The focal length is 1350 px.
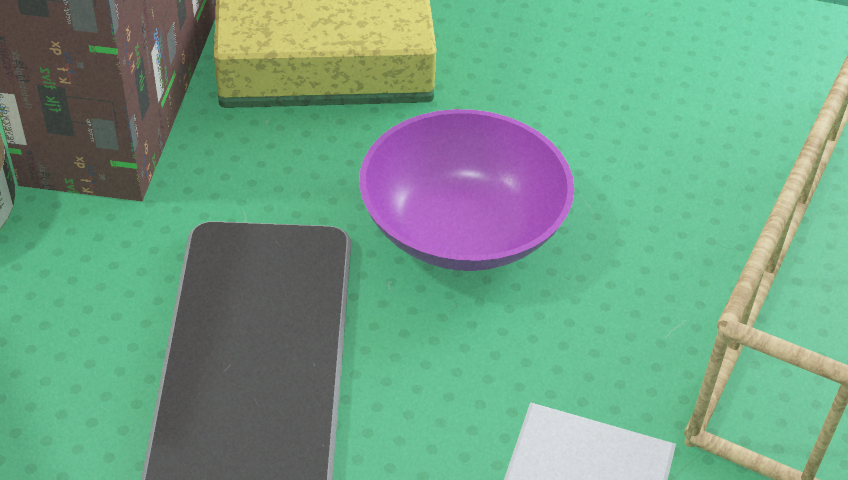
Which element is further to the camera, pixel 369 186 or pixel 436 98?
pixel 436 98

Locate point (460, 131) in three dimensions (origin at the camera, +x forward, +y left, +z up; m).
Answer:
(0.648, -0.018, 0.052)

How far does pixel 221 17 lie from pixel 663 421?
0.300 meters

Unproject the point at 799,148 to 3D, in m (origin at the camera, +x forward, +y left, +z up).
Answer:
(0.679, -0.189, 0.046)

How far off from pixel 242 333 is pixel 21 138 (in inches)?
5.65

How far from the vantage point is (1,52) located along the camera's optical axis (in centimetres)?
58.0

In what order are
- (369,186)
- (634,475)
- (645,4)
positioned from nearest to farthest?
1. (634,475)
2. (369,186)
3. (645,4)

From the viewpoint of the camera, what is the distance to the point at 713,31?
0.742 metres

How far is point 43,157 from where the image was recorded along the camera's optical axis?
62.4 cm

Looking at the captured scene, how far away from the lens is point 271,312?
22.96 inches

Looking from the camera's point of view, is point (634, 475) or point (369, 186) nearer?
point (634, 475)

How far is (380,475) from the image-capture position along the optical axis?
21.19 inches

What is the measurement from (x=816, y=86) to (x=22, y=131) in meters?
0.404

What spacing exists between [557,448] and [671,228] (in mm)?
178

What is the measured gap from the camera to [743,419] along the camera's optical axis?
1.848ft

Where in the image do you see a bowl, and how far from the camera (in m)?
(466, 188), 0.645 m

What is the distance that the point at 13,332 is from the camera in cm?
58.1

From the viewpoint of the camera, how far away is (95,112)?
59.8 centimetres
